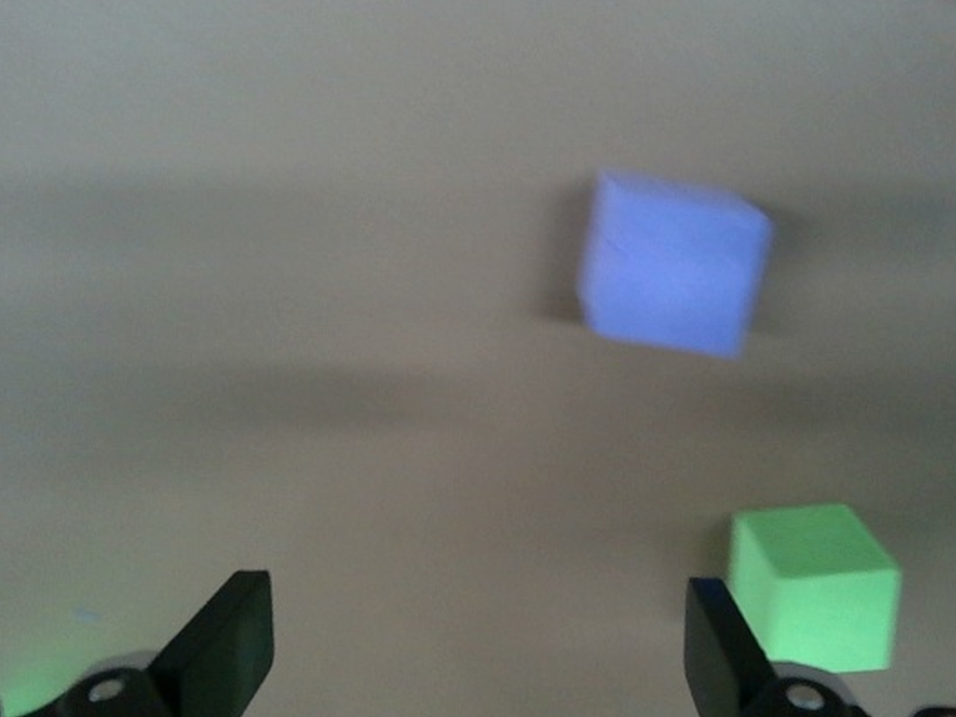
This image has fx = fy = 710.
Should a centred tool travel away from or towards the left side of the frame to grab the purple block at (x=673, y=256)?
A. towards B. away from
Answer: B. away from
If someone blew on the green block at (x=815, y=583) from the side facing away from the middle of the photo, which way would it drift in the image, left or right?
A. left B. right
Answer: A. left
